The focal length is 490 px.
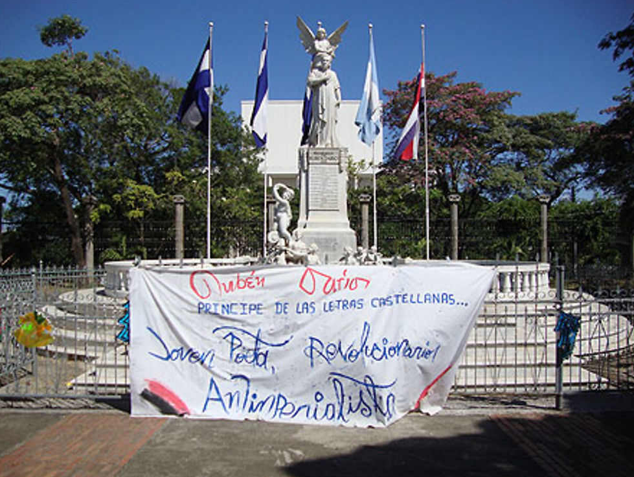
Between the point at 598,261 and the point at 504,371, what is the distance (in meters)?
16.8

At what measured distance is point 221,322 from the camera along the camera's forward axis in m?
5.74

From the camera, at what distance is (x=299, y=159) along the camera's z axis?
13.9m

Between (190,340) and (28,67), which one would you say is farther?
(28,67)

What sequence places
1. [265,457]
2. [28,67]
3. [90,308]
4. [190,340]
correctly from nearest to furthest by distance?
[265,457] → [190,340] → [90,308] → [28,67]

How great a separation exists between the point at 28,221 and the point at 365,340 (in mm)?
20197

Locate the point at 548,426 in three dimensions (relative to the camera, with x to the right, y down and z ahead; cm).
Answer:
(269, 218, 564)

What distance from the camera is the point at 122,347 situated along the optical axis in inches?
326

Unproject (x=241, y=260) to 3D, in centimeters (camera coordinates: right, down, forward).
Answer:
(-246, 71, 1593)

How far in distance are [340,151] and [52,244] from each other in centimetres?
1512

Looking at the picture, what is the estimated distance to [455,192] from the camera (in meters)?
24.2

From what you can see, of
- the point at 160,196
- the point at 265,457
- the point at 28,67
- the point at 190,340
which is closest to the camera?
the point at 265,457

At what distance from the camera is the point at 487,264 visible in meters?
14.1

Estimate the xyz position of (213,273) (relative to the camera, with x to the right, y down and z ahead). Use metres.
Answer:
(-1.24, 0.41, 5.82)

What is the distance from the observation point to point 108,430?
551 cm

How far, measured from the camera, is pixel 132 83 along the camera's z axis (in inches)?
935

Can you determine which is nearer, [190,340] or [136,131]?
[190,340]

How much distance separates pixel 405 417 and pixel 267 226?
1446 cm

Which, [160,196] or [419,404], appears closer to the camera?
[419,404]

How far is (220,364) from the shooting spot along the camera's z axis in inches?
223

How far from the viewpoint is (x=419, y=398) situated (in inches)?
226

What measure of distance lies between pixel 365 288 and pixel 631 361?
5.70m

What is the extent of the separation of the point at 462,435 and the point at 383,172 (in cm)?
2117
